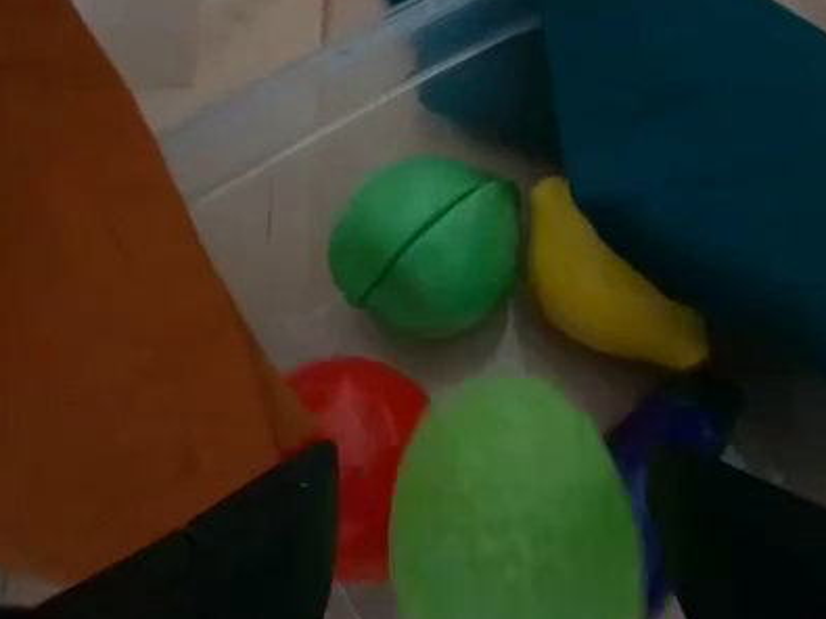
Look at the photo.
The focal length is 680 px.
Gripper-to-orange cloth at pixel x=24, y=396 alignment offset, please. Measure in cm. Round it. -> left by 9, up by 1
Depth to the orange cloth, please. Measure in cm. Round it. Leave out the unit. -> 12
